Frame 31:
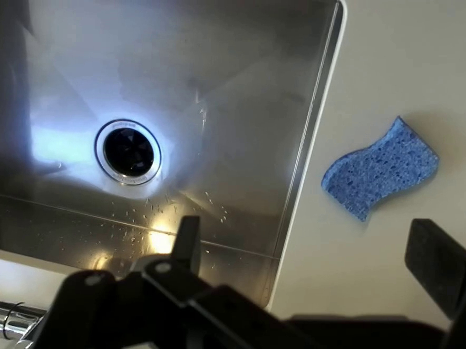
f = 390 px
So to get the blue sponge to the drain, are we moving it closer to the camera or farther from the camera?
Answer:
farther
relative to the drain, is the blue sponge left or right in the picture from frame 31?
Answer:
right
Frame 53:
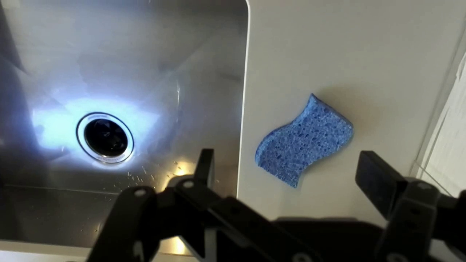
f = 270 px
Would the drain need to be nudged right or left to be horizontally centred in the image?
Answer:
right
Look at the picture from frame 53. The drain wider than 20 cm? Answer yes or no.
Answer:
no
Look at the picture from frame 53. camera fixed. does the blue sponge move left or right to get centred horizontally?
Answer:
left
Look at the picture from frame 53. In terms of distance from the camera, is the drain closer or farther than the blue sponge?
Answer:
farther
